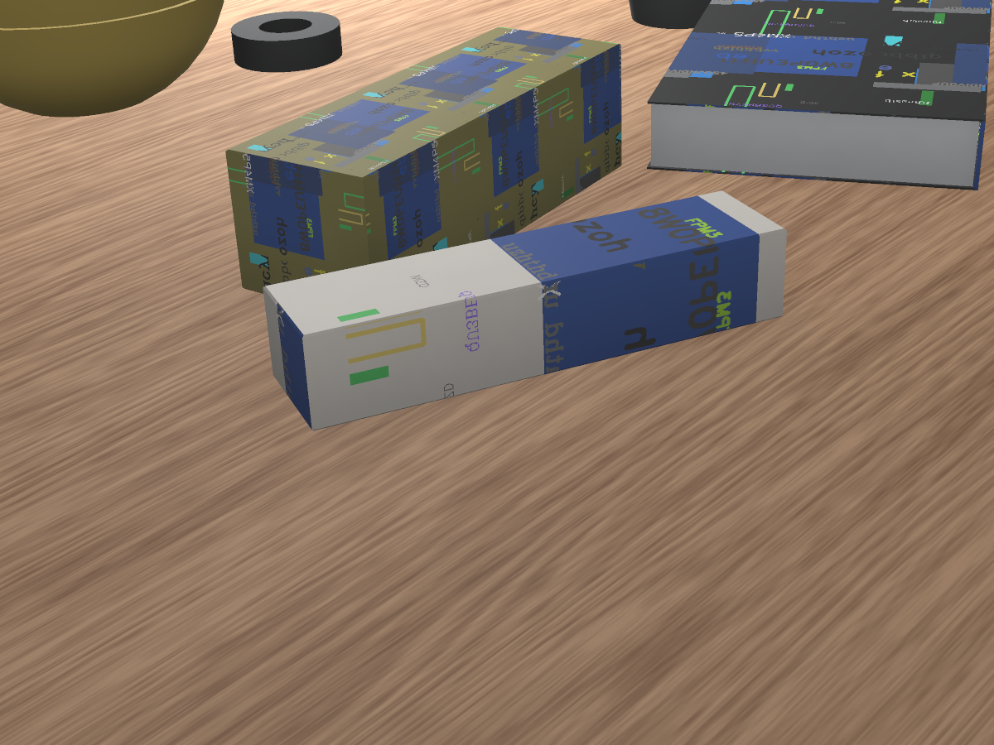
Guess how far the box near 429,156 is from the lens.
Answer:
63.4 cm
Guess how far the book near 829,92 is from the lens.
Answer:
75.7 cm
Guess how far the surface at 98,212 is from the lens.
Answer:
74.7 cm
Guess how far the surface at 584,145 is from the lens.
Answer:
73.8 cm
